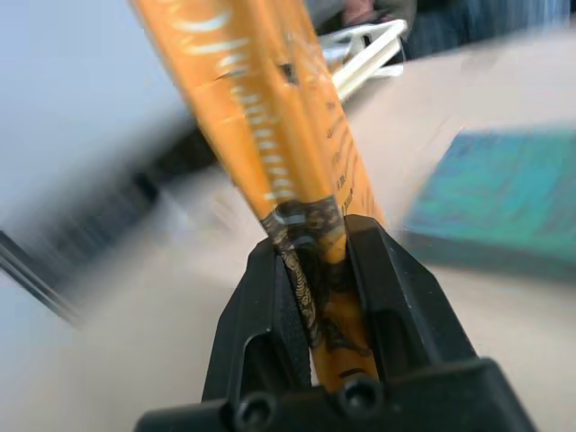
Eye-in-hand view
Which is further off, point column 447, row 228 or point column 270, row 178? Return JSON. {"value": "point column 447, row 228"}
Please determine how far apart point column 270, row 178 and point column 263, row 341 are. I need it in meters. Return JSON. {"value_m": 0.03}
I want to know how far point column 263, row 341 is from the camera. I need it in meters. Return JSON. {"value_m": 0.06}
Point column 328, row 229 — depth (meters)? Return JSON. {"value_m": 0.07}
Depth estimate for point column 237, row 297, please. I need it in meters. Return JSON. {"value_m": 0.07}
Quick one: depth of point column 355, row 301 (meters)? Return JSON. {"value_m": 0.08}
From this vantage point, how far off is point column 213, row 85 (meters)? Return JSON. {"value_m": 0.06}
